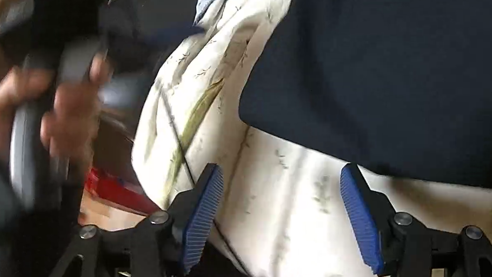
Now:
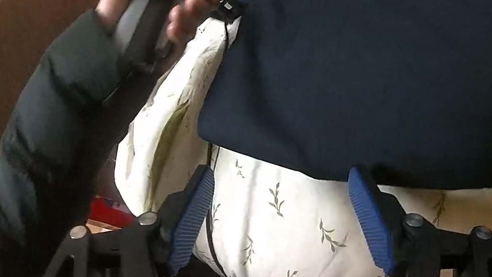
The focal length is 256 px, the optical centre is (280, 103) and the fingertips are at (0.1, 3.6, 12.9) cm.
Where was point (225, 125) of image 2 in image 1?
[270, 107]
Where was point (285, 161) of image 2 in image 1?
[341, 152]
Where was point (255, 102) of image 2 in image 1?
[308, 83]
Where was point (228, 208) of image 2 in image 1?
[263, 201]
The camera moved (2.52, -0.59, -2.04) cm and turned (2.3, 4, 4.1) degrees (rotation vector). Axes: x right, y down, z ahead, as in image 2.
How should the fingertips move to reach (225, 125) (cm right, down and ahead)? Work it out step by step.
In image 1: (270, 107)
Lens distortion: small
Corrected for the turn = (270, 107) rotated by (-2.3, -4, -4.1) degrees = (253, 119)
Parallax in x = 253 − 225 = 28 px
Pixels from centre = 253 − 280 = -27 px
Depth = (focal length × move right − pixels from centre × move ahead) / parallax = (256 × 2.52 − (-27) × (-2.04)) / 28 = (645.12 − 55.08) / 28 = 590.04 / 28 = 21.1 cm
Right of the camera ≈ -4.7 cm
Down from the camera ≈ 1.8 cm
Offset = (right, down, depth) − fingertips = (-4.7, 1.8, 21.1) − (0.1, 3.6, 12.9) = (-4.8, -1.8, 8.2) cm
Between the fingers? no
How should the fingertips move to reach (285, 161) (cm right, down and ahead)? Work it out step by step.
In image 1: (341, 152)
Lens distortion: small
Corrected for the turn = (341, 152) rotated by (-2.3, -4, -4.1) degrees = (326, 158)
Parallax in x = 326 − 285 = 41 px
Pixels from centre = 326 − 280 = 46 px
Depth = (focal length × move right − pixels from centre × move ahead) / parallax = (256 × 2.52 − 46 × (-2.04)) / 41 = (645.12 − (-93.84)) / 41 = 738.96 / 41 = 18.0 cm
Right of the camera = (x − centre x) × depth / focal length = (285 − 280) × 18.0 / 256 = 0.4 cm
Down from the camera = (y − centre y) × depth / focal length = (161 − 103) × 18.0 / 256 = 4.1 cm
Offset = (right, down, depth) − fingertips = (0.4, 4.1, 18.0) − (0.1, 3.6, 12.9) = (0.3, 0.5, 5.1) cm
Between the fingers? no
